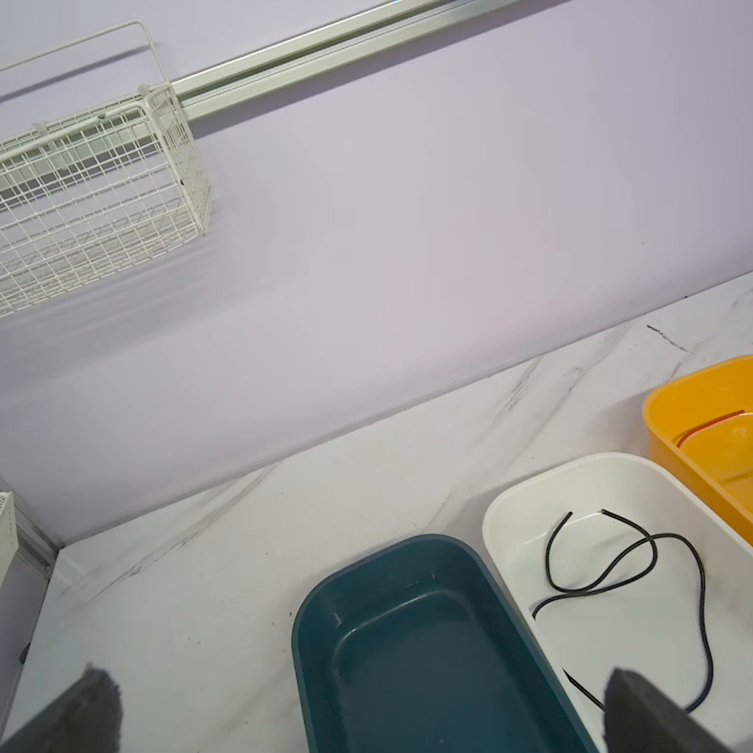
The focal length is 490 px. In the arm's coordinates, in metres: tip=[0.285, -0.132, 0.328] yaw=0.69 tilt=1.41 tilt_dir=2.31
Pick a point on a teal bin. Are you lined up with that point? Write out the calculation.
Teal bin: pixel (435, 541)
Where the gripper would land, going straight down: below the picture
Gap right in the picture ≈ 0.002 m
Gap up in the picture ≈ 0.232 m
Picture right, in the arm's axes = (cos(yaw), sin(yaw)) = (cos(0.69), sin(0.69)) = (0.771, 0.637)
Picture up, in the arm's axes = (-sin(yaw), cos(yaw)) = (-0.637, 0.771)
Move = gap right · picture right + gap up · picture up = 0.002 · (0.771, 0.637) + 0.232 · (-0.637, 0.771) = (-0.146, 0.180) m
New position = tip + move = (0.285, -0.132) + (-0.146, 0.180) = (0.139, 0.048) m
Length of the move = √((-0.146)² + 0.180²) = 0.232 m
Lined up (within 0.02 m)? 0.232 ≥ 0.02, so no
